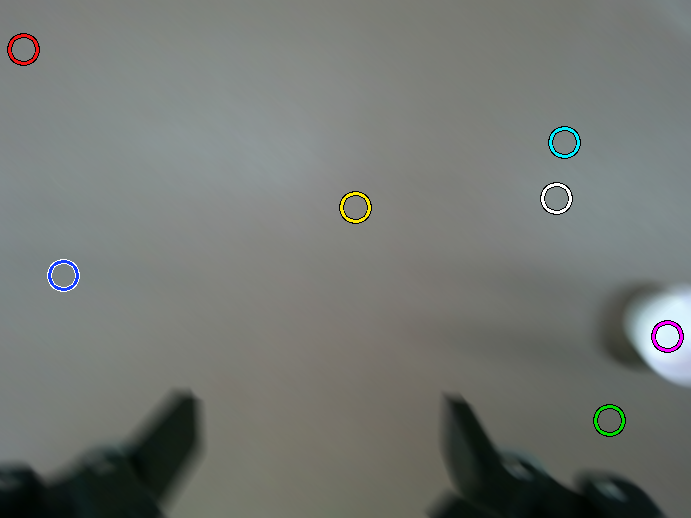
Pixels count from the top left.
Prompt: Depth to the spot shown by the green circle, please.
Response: approx. 580 mm

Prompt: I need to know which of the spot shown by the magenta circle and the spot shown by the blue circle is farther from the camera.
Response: the spot shown by the blue circle

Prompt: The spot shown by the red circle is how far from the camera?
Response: approx. 584 mm

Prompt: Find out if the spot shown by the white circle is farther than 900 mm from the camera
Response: no

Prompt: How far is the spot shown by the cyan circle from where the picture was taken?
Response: approx. 542 mm

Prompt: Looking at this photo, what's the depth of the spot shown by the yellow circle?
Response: approx. 574 mm

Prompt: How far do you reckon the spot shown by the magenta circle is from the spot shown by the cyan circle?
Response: approx. 284 mm

